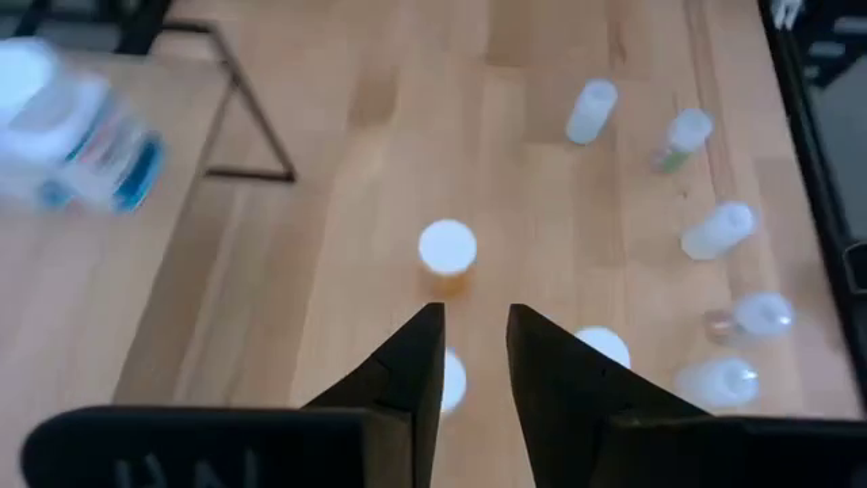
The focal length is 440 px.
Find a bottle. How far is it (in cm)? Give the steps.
Position in the image: (598, 99)
Edge pixels: (576, 141), (606, 80)
Size in the image = √((606 − 576)² + (141 − 80)²) = 68 px
Actual size ≈ 6.3 cm
Distance from the camera = focal length × actual size / size in the image = 440 × 6.3 / 68 = 40.8 cm
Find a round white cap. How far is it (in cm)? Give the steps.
Position in the image: (455, 373)
Edge pixels: (452, 409), (457, 356)
Size in the image = √((457 − 452)² + (409 − 356)²) = 53 px
Actual size ≈ 3.5 cm
Distance from the camera = focal length × actual size / size in the image = 440 × 3.5 / 53 = 29.1 cm
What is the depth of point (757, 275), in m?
0.403
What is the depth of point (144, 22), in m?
0.498
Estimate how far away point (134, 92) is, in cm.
28.9
